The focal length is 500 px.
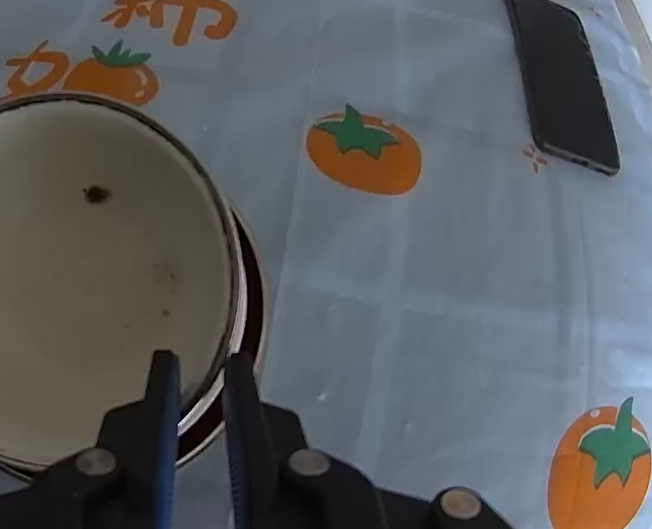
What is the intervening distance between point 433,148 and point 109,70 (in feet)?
0.634

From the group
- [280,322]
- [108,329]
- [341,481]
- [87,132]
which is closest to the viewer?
[341,481]

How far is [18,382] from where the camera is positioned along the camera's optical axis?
0.434 ft

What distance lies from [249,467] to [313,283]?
0.154m

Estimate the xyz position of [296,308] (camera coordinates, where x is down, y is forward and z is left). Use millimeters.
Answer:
(20, 228, 13)

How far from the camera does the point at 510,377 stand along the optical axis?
239 mm

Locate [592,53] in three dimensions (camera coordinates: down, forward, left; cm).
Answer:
(-16.8, 35.1, -23.8)

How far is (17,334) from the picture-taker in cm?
13.9

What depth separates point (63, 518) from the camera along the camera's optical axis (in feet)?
0.195

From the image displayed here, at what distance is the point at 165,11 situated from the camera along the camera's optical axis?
0.910ft

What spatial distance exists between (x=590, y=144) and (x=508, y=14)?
12.5 centimetres

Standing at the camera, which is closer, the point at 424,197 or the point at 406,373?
the point at 406,373

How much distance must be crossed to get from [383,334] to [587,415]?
132 mm

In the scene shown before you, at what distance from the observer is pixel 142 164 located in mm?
139

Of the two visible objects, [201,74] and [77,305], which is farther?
[201,74]

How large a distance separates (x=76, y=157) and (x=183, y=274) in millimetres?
51

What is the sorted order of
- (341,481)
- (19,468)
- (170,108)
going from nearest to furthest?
(341,481), (19,468), (170,108)

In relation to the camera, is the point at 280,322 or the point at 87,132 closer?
the point at 87,132

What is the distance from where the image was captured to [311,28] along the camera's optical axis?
29.2cm

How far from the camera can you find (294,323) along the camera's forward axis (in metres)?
0.225

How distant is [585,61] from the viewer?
331 millimetres

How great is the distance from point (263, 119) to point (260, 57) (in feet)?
0.155

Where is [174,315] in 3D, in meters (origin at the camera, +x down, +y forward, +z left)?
(0.017, 0.155, 0.048)
